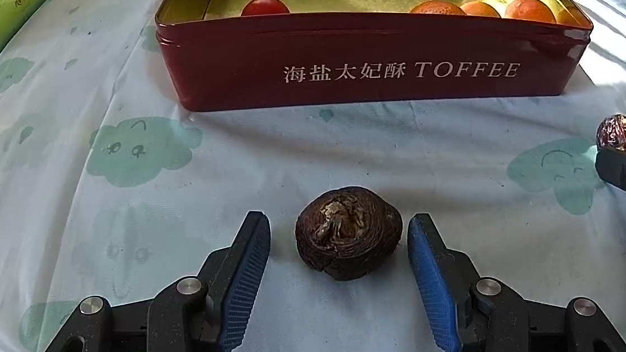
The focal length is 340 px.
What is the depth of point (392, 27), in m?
0.139
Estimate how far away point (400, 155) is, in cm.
15.1
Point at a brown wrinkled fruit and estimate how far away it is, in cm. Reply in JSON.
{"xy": [349, 230], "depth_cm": 10.8}
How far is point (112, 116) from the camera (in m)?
0.159
